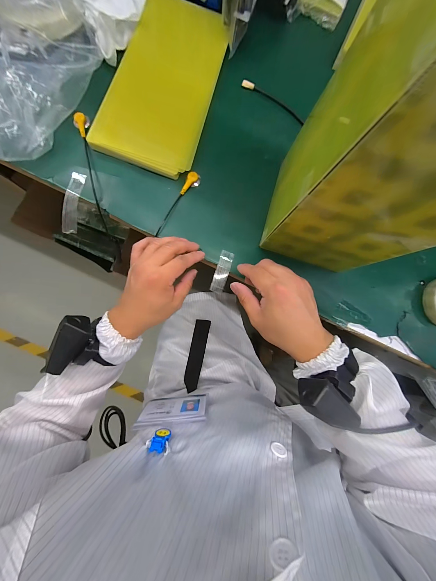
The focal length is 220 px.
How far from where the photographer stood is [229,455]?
24.0cm

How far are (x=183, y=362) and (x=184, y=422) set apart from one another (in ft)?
0.58

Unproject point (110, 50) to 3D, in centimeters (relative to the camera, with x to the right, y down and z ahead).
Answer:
(-16.2, -36.1, 33.0)

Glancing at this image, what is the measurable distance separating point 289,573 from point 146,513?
10.7cm

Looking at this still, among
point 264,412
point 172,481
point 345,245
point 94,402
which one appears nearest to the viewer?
point 172,481

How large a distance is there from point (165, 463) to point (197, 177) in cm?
37.3

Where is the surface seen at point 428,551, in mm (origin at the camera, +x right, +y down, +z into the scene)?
(189, 234, 196)

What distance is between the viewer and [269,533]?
171 millimetres

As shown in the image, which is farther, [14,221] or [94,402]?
[14,221]

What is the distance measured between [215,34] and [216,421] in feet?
2.22

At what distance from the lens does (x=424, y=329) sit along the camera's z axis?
0.36 meters

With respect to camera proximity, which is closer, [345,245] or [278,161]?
[345,245]

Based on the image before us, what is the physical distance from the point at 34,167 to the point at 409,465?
0.61 m

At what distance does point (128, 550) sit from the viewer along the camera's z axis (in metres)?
0.15

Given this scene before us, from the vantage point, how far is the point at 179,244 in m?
0.30

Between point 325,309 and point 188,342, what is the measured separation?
276mm

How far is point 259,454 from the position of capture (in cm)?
26.0

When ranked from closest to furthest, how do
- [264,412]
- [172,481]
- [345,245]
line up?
[172,481] → [345,245] → [264,412]

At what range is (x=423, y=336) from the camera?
1.170 ft

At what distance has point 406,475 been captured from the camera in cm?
23.5

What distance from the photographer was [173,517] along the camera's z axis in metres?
0.17

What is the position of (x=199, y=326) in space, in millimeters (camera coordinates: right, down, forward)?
(-39, 77, 472)
